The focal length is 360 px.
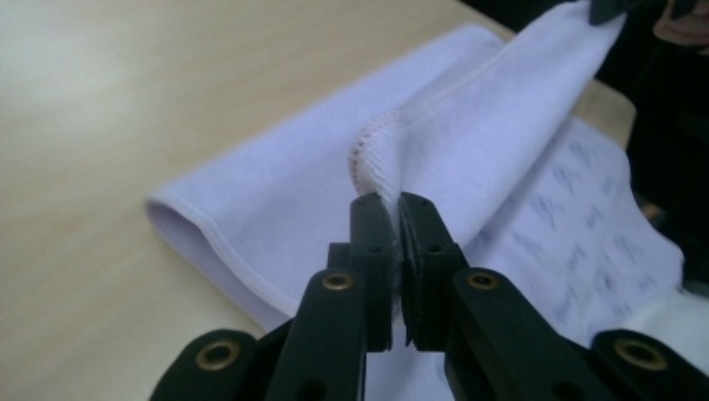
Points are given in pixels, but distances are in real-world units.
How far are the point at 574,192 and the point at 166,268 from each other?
296mm

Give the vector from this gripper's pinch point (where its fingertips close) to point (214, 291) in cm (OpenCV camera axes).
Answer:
(-7.9, 3.8, 6.7)

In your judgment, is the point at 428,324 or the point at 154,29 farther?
the point at 154,29

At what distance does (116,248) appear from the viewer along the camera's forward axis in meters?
0.180

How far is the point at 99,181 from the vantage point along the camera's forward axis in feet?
0.653

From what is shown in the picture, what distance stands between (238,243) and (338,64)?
0.667ft

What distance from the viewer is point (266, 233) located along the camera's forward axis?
8.12 inches

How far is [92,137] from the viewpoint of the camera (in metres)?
0.215

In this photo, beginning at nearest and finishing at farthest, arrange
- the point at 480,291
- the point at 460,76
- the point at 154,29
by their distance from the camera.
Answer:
the point at 480,291 < the point at 154,29 < the point at 460,76

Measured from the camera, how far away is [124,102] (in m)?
0.237

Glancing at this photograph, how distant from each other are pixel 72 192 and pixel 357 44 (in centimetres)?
27.1

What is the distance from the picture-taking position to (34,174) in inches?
7.54

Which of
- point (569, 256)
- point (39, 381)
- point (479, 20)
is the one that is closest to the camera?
point (39, 381)

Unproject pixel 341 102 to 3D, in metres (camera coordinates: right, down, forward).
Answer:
(-0.010, -0.080, 0.296)

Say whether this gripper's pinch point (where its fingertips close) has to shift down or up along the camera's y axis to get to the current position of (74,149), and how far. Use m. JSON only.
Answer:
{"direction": "up", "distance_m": 0.037}

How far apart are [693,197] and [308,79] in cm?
44.1

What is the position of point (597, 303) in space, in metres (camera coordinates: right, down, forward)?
(0.162, 0.068, 0.240)

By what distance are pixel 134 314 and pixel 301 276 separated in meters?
0.080

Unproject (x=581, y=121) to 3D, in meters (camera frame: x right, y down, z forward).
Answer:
(0.220, -0.078, 0.351)

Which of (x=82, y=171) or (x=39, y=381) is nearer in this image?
(x=39, y=381)

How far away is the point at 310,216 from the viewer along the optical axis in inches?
8.74

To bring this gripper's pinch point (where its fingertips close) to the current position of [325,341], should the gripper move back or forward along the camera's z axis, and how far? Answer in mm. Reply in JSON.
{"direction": "back", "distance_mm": 58}

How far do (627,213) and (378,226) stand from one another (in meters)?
0.304

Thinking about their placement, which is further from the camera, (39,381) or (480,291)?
(39,381)

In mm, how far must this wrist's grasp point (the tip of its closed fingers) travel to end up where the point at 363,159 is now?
23

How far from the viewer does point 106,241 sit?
0.592ft

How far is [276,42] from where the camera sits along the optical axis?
1.058 ft
